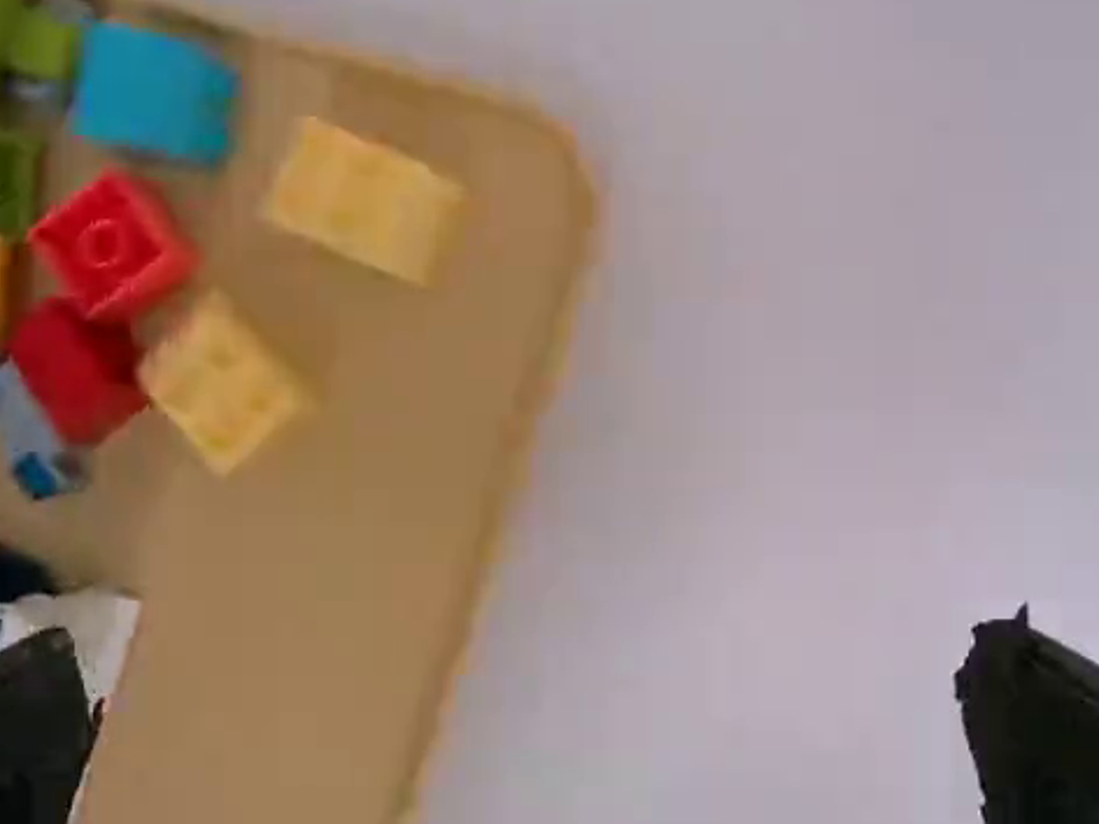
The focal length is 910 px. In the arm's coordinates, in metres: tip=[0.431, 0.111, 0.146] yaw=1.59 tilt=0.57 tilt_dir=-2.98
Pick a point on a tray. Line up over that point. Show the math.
Tray: pixel (296, 643)
Spot straight below the gripper: (580, 529)
Offset right in the image ≈ -0.084 m
Offset up in the image ≈ -0.033 m
Image right, in the arm's axes = (cos(yaw), sin(yaw)) = (cos(1.59), sin(1.59)) = (-0.019, 1.000)
Image up, in the arm's axes = (-sin(yaw), cos(yaw)) = (-1.000, -0.019)
Move = offset right × image right + offset up × image up = -0.084 × (-0.019, 1.000) + (-0.033) × (-1.000, -0.019) = (0.035, -0.083) m
New position = tip + move = (0.431, 0.111) + (0.035, -0.083) = (0.466, 0.028) m
Length of the move = √(0.035² + (-0.083)²) = 0.090 m
Lined up before the move (within 0.02 m)? 0.090 ≥ 0.02, so no
